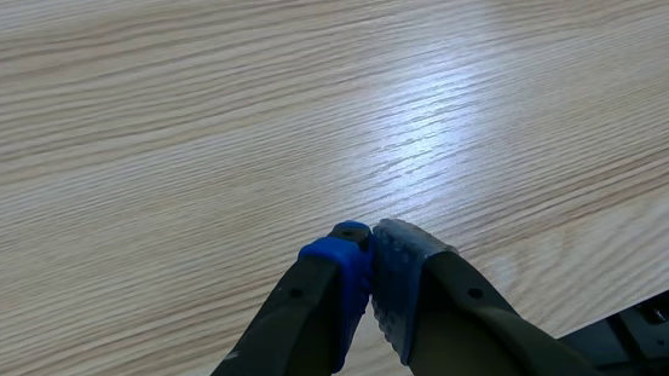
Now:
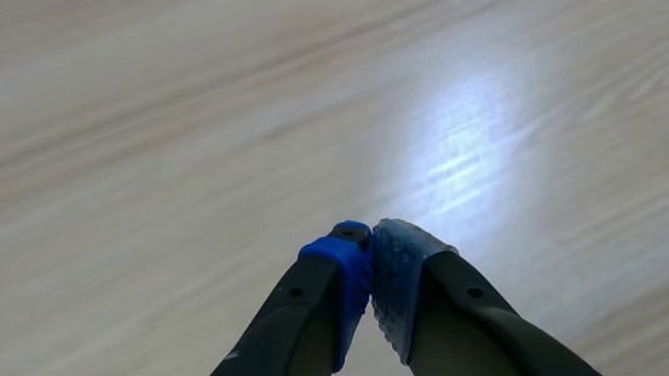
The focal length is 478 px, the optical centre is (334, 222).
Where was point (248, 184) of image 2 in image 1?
out of view
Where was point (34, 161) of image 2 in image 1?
out of view
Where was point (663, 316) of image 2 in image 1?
out of view
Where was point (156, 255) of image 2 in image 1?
out of view
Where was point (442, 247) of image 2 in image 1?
on the gripper
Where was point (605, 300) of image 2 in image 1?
out of view
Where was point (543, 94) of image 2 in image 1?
out of view
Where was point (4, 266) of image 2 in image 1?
out of view
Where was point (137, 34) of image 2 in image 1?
out of view
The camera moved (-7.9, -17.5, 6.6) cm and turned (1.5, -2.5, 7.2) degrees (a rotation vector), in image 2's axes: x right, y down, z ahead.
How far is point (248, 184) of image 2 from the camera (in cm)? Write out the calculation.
Match in image 1: out of view, so can't triangulate
Estimated depth ≈ 21.6 cm
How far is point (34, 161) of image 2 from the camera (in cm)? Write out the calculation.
Match in image 1: out of view, so can't triangulate
Estimated depth ≈ 22.4 cm
